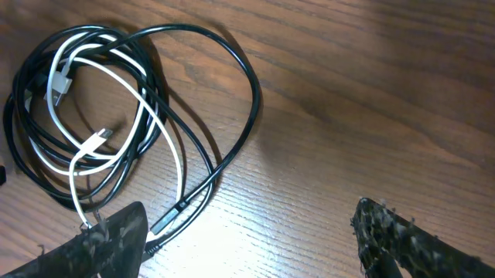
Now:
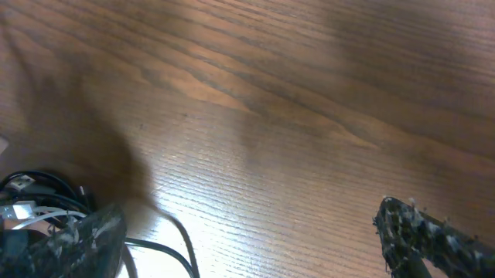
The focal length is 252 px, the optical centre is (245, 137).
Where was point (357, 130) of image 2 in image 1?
[446, 142]
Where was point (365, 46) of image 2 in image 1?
[462, 34]
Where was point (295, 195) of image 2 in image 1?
hidden
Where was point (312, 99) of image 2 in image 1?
[387, 102]
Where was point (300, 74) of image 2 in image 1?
[372, 71]
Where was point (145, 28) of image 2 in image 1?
[190, 20]
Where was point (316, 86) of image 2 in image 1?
[393, 86]
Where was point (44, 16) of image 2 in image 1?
[87, 10]
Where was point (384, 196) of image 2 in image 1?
[482, 228]
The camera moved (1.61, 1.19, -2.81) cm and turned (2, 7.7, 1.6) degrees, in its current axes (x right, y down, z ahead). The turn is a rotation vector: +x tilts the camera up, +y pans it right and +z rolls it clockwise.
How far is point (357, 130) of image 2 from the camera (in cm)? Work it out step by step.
In image 1: (446, 142)
Lens distortion: small
Without the rotation = (446, 142) rotated by (-2, -7.7, -1.6) degrees = (396, 145)
Shift in x = 396 - 357 = 39 px
Pixels from centre = 396 - 245 = 151 px
Depth = (focal length * move right - pixels from centre * move ahead) / shift = (252 * 1.61 - 151 * (-2.81)) / 39 = (405.72 - (-424.31)) / 39 = 830.03 / 39 = 21.3 cm
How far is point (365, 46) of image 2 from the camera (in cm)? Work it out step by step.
In image 1: (462, 34)
Lens distortion: small
Without the rotation = (462, 34) rotated by (-2, -7.7, -1.6) degrees = (404, 48)
Shift in x = 404 - 365 = 39 px
Pixels from centre = 404 - 245 = 159 px
Depth = (focal length * move right - pixels from centre * move ahead) / shift = (252 * 1.61 - 159 * (-2.81)) / 39 = (405.72 - (-446.79)) / 39 = 852.51 / 39 = 21.9 cm
